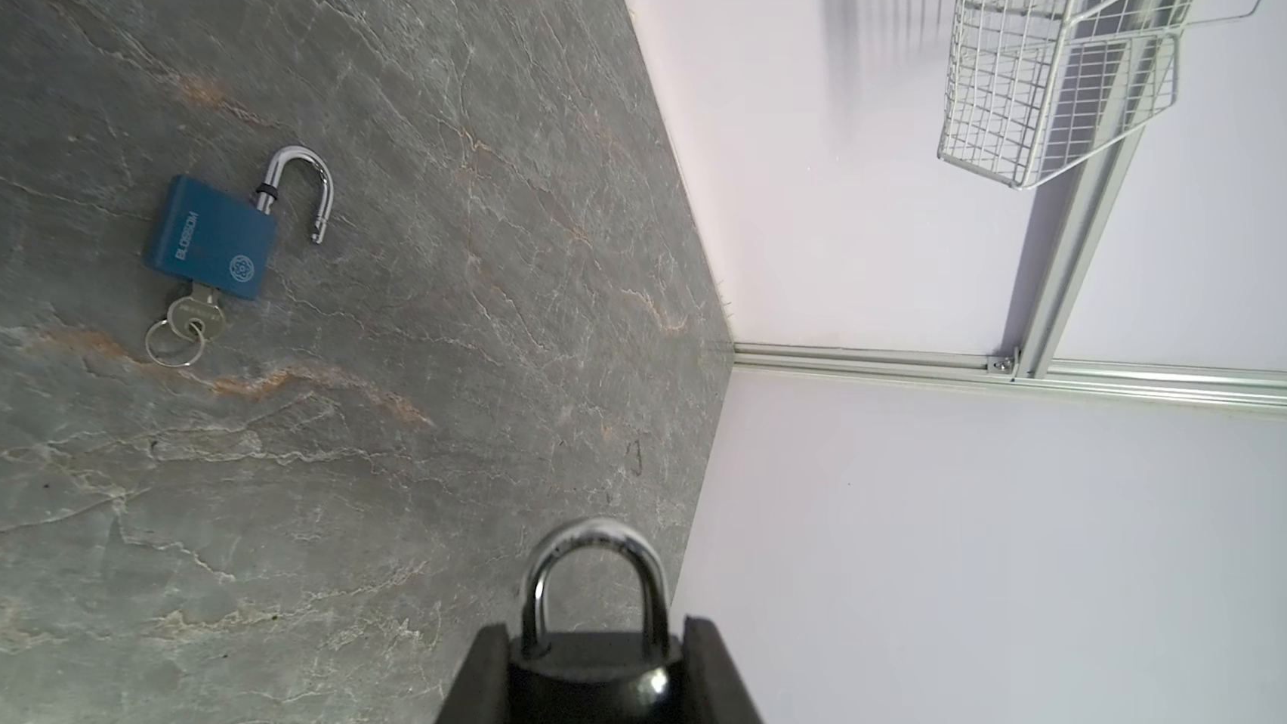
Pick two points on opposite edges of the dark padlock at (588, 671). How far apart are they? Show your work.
True size: about 2.8 cm
Edge pixels: (510, 673), (682, 670)
Size in the image = sqrt((682 - 510)^2 + (673 - 670)^2) = 172 px
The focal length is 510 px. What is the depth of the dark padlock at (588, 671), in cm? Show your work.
Distance from the camera = focal length * true size / size in the image = 510 * 2.8 / 172 = 8.3 cm
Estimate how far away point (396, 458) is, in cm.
29.5
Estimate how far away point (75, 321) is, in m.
0.177
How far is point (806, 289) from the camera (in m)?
0.741
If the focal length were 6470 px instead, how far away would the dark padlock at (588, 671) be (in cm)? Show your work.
Distance from the camera = focal length * true size / size in the image = 6470 * 2.8 / 172 = 105.3 cm
